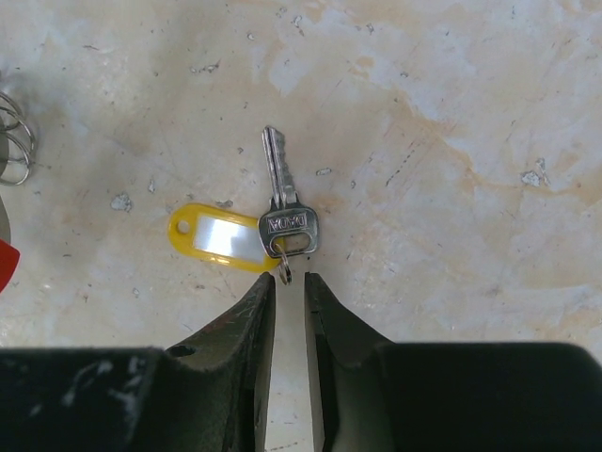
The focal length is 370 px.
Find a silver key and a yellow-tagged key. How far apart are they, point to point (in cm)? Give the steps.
Silver key: pixel (289, 217), depth ≈ 15.2 cm
Yellow-tagged key: pixel (205, 233), depth ≈ 15.4 cm
Offset across the image ≈ 3.6 cm
Depth offset = 15.4 − 15.2 = 0.2 cm
Total distance = √(offset across the image² + depth offset²) = √(3.6² + 0.2²) = 3.6 cm
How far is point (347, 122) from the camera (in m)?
0.15
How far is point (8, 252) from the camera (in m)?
0.14
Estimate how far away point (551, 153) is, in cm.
14.9
